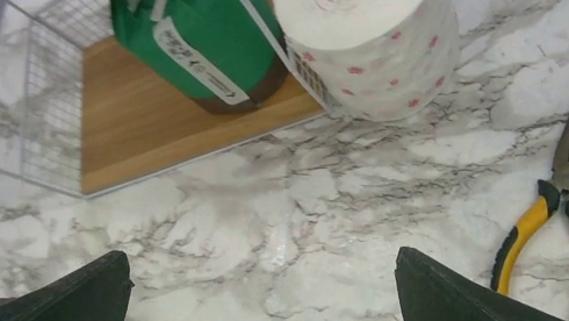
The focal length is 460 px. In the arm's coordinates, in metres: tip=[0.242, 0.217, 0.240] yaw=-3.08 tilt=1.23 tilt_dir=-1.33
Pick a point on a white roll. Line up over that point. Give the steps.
White roll: pixel (362, 1)
Where the gripper would land: (411, 308)
Error right in the image ≈ 0.016 m, ignoring height (the point only appears left of the landing spot because of the viewpoint)
Error up in the image ≈ 0.175 m
Image right, in the arm's axes = (cos(yaw), sin(yaw)) = (cos(-3.08), sin(-3.08)) = (-0.998, -0.062)
Image up, in the arm's axes = (-sin(yaw), cos(yaw)) = (0.062, -0.998)
Move = error right × image right + error up × image up = 0.016 × (-0.998, -0.062) + 0.175 × (0.062, -0.998) = (-0.005, -0.176) m
Target = tip + move = (0.242, 0.217) + (-0.005, -0.176) = (0.237, 0.041) m
Distance to move = √((-0.005)² + (-0.176)²) = 0.176 m
Already lined up (within 0.02 m)? 0.176 ≥ 0.02, so no
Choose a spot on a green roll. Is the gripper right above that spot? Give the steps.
Green roll: pixel (177, 15)
Where the gripper would land: (411, 308)
Error right in the image ≈ -0.109 m
Error up in the image ≈ 0.196 m
Image right, in the arm's axes = (cos(yaw), sin(yaw)) = (cos(-3.08), sin(-3.08)) = (-0.998, -0.062)
Image up, in the arm's axes = (-sin(yaw), cos(yaw)) = (0.062, -0.998)
Move = error right × image right + error up × image up = -0.109 × (-0.998, -0.062) + 0.196 × (0.062, -0.998) = (0.121, -0.189) m
Target = tip + move = (0.242, 0.217) + (0.121, -0.189) = (0.363, 0.028) m
Distance to move = √(0.121² + (-0.189)²) = 0.224 m
Lined up (within 0.02 m)? 0.224 ≥ 0.02, so no
